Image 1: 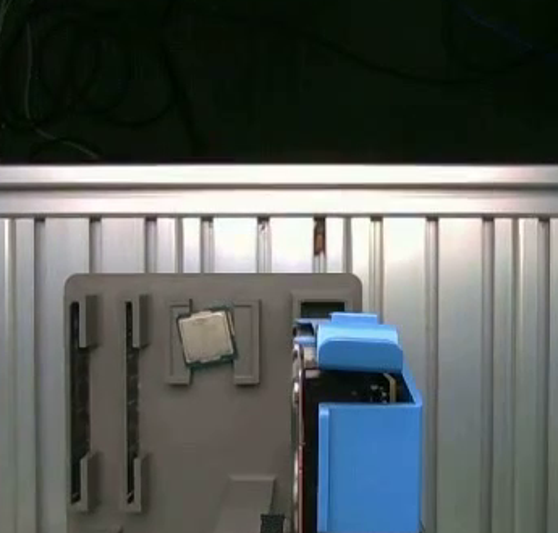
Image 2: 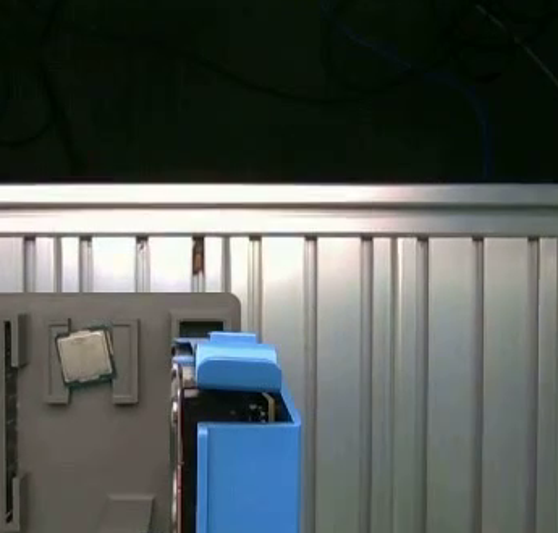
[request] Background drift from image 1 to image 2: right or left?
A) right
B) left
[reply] B)
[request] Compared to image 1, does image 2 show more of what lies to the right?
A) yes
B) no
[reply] A)
